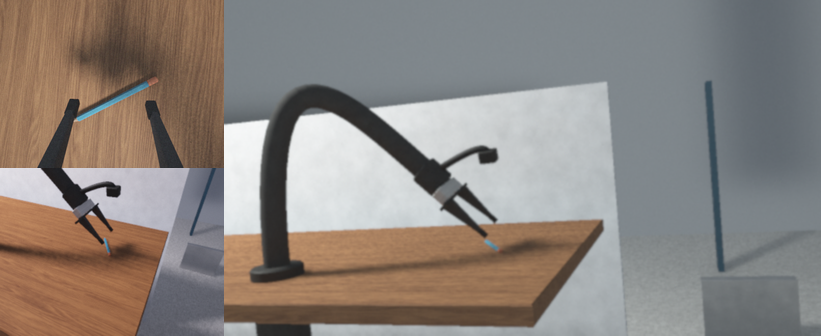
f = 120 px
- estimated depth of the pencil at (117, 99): 162 mm
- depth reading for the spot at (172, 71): 157 mm
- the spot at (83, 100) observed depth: 179 mm
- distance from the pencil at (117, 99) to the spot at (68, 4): 164 mm
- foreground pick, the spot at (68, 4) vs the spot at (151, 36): The spot at (151, 36)
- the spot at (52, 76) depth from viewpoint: 190 mm
